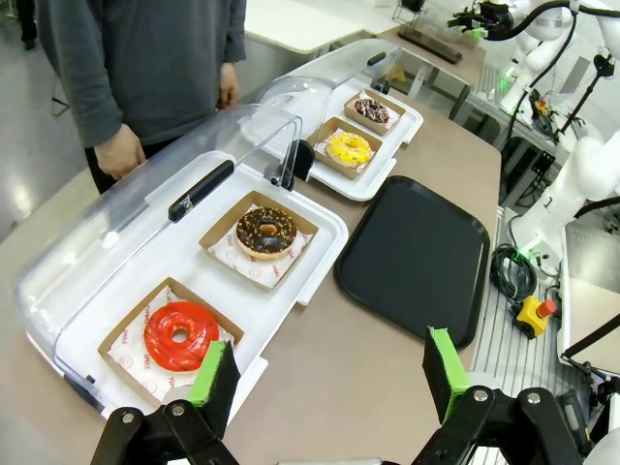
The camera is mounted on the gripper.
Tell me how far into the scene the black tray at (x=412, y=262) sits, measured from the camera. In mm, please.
Roughly 609 mm.
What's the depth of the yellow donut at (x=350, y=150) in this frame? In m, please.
I'd estimate 0.701 m.
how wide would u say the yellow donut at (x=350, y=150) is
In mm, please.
Approximately 93 mm.
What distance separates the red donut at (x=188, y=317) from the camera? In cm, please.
About 41.1 cm.
